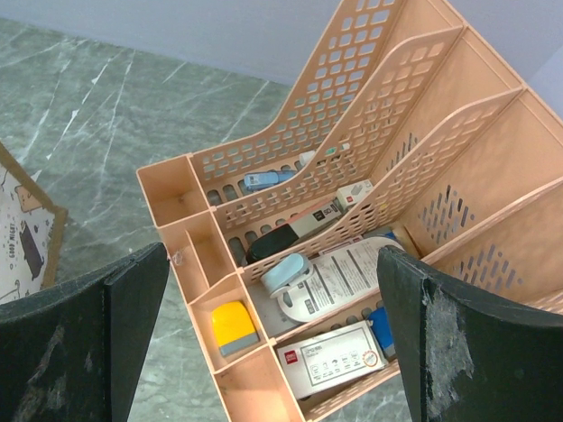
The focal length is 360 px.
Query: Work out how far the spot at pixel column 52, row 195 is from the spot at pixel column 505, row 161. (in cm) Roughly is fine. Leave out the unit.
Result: 55
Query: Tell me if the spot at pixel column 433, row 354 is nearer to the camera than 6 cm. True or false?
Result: False
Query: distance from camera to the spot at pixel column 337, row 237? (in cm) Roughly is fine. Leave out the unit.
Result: 45
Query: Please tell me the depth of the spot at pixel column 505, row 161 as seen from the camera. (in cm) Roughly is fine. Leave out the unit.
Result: 33
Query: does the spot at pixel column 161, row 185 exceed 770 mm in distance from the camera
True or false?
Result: False
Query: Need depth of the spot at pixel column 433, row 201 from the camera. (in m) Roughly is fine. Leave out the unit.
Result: 0.44
